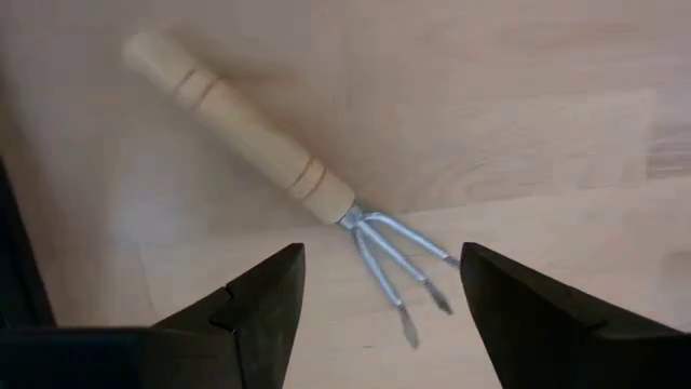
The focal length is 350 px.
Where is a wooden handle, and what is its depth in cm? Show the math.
Pixel: (154, 55)
Endpoints: (133, 38), (346, 210)
Apparent span = √((346 − 133)² + (210 − 38)²) = 274 px
Actual span ≈ 10.1 cm
Depth = focal length × actual span ÷ apparent span = 350 × 10.1 ÷ 274 = 12.9 cm
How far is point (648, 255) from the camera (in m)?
0.191
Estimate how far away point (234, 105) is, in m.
0.130
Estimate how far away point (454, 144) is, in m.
0.156
